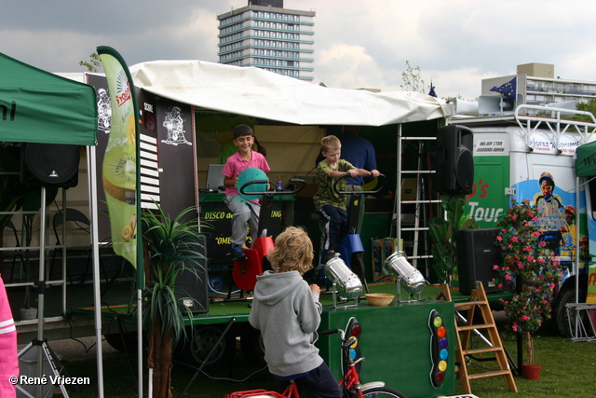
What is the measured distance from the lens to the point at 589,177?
8.91 metres

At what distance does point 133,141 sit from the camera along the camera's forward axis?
4777 mm

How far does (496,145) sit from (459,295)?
7.49 feet

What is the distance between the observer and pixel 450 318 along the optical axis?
19.8 feet

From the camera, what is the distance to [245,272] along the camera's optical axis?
21.5ft

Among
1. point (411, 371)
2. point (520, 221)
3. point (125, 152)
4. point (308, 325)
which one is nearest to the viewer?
point (308, 325)

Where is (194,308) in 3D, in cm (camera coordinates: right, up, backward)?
(-88, -94, -582)

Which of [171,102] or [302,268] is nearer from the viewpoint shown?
[302,268]

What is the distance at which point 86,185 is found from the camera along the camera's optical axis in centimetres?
847

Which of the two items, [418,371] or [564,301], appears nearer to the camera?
[418,371]

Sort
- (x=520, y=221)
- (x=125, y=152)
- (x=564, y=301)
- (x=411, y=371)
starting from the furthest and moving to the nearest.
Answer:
(x=564, y=301)
(x=520, y=221)
(x=411, y=371)
(x=125, y=152)

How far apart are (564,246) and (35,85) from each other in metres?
6.76

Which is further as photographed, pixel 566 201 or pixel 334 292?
pixel 566 201

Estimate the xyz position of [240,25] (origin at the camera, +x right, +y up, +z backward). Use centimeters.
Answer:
(-358, 1084, -4278)

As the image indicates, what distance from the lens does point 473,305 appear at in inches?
260

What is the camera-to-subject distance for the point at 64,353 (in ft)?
27.3

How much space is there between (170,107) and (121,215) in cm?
195

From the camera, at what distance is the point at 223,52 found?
38.3 meters

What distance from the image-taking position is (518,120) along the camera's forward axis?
8469mm

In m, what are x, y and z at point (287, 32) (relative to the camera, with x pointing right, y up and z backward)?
(-0.78, 12.14, -49.81)

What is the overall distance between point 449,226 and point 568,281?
94.1 inches

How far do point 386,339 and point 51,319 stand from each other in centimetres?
289

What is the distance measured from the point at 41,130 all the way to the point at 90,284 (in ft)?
13.3
